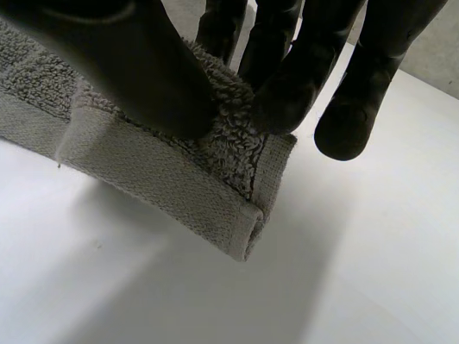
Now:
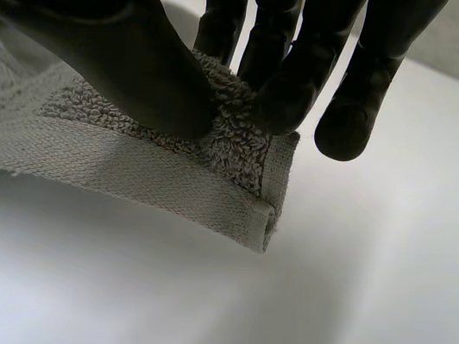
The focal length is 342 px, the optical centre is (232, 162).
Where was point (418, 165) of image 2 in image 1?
[396, 142]
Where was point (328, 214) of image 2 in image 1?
[307, 176]
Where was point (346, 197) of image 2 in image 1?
[326, 162]
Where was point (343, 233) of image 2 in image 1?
[325, 197]
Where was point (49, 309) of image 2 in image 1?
out of view
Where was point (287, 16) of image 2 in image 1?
on the gripper
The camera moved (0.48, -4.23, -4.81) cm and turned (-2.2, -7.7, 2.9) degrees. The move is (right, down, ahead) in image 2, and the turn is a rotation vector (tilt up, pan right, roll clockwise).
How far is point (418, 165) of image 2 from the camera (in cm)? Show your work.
Match in image 1: (396, 142)
Lens distortion: small
With the camera's turn undone = (396, 142) rotated by (2.2, 7.7, -2.9) degrees = (456, 116)
Disparity in y = 116 − 165 = -49 px
Pixels from centre = 116 − 162 = -46 px
Depth = (focal length × move down − pixels from centre × move ahead) / disparity = (342 × (-4.23) − (-46) × (-4.81)) / (-49) = (-1446.66 − 221.26) / (-49) = -1667.92 / (-49) = 34.0 cm
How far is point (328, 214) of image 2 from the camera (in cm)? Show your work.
Match in image 1: (307, 176)
Lens distortion: small
With the camera's turn undone = (307, 176) rotated by (2.2, 7.7, -2.9) degrees = (357, 158)
Disparity in y = 158 − 214 = -56 px
Pixels from centre = 158 − 162 = -4 px
Depth = (focal length × move down − pixels from centre × move ahead) / disparity = (342 × (-4.23) − (-4) × (-4.81)) / (-56) = (-1446.66 − 19.24) / (-56) = -1465.9 / (-56) = 26.2 cm
